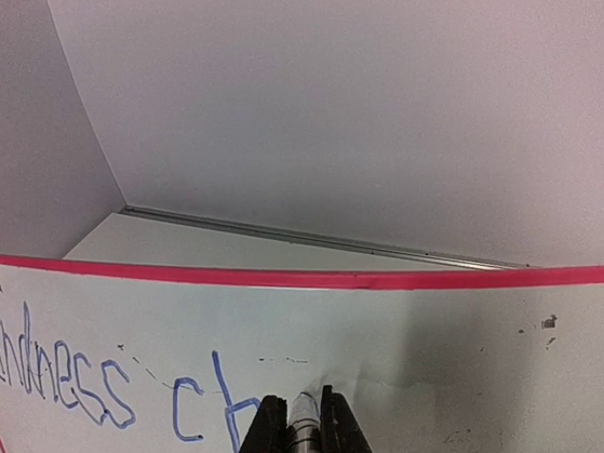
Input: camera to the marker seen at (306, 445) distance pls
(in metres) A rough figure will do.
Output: 0.07 metres
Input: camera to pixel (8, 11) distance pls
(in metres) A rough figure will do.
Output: 0.48 metres
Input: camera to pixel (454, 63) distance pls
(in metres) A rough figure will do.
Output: 0.36 metres
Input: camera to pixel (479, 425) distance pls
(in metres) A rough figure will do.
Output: 0.13 metres
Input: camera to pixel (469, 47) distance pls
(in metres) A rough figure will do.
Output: 0.34 metres
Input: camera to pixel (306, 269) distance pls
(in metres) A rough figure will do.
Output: 0.54 metres
